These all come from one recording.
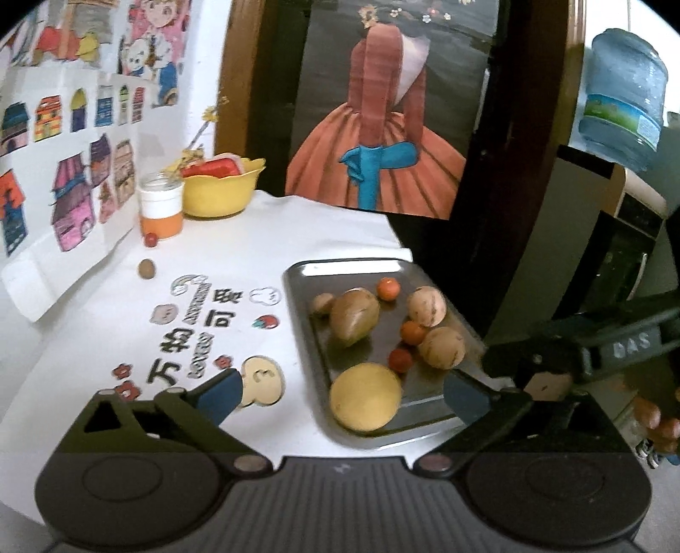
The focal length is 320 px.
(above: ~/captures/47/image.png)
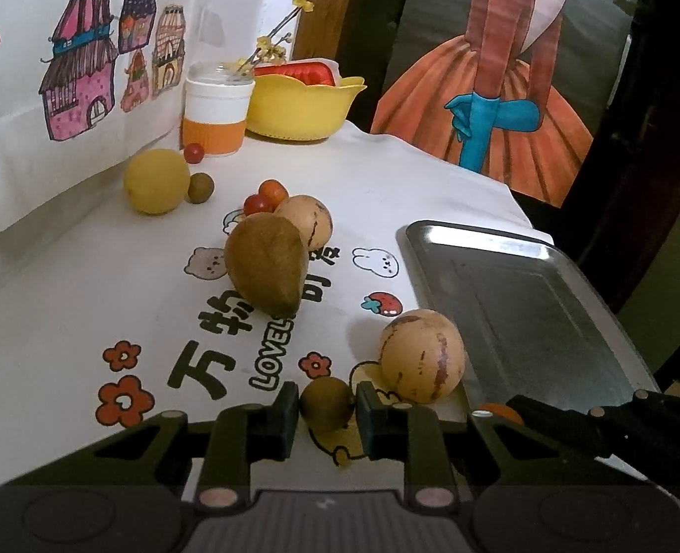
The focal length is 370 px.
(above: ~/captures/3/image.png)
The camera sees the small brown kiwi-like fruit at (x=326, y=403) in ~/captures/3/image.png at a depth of 5.6 inches.
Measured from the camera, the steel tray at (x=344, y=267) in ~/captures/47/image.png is 18.8 inches away.
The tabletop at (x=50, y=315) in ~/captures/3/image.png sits 6.9 inches from the camera.
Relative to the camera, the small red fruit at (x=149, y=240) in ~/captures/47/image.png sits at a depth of 17.9 inches.
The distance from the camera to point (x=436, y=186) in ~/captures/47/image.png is 40.6 inches.
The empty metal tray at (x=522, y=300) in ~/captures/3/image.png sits 12.1 inches from the camera.
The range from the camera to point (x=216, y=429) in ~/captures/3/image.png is 3.3 inches.
